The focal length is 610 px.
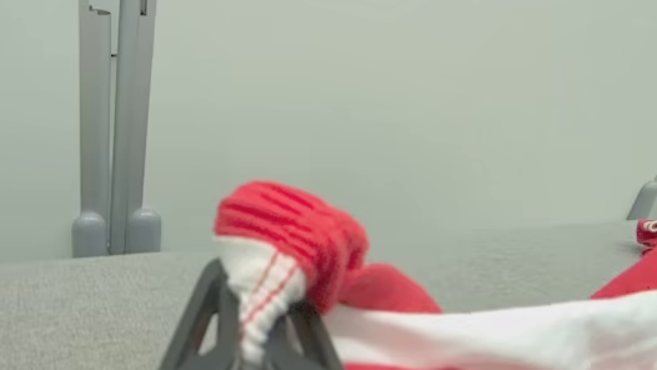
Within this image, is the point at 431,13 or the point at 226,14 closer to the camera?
the point at 226,14

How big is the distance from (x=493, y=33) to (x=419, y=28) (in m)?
0.120

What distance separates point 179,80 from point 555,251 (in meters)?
0.413

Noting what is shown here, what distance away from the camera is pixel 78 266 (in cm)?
36.7

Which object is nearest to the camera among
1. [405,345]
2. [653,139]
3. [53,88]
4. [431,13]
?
[405,345]

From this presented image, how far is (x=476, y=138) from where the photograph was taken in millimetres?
930

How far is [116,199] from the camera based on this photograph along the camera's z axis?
694 mm

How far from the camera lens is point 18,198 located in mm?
630

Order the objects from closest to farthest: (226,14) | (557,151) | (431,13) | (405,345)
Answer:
(405,345) < (226,14) < (431,13) < (557,151)

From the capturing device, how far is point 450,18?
0.812m

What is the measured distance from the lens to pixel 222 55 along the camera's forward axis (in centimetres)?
68.3

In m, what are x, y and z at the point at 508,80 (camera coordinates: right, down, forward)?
(0.247, -0.142, 0.911)

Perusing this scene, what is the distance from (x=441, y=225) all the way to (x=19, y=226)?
0.618 meters

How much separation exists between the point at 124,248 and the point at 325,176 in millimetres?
280

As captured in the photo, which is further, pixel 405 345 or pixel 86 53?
pixel 86 53

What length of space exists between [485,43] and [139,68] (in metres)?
0.461

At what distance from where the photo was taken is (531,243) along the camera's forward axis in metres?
0.543

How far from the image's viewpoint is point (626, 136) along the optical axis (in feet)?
3.605

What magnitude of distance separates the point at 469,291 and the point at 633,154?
831 mm

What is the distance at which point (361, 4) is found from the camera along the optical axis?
2.432 feet

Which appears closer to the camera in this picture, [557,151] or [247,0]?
[247,0]

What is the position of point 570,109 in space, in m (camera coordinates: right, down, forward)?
(0.361, -0.111, 1.000)

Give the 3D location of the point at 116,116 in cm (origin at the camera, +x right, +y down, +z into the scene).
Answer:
(-23.1, -7.6, 65.4)
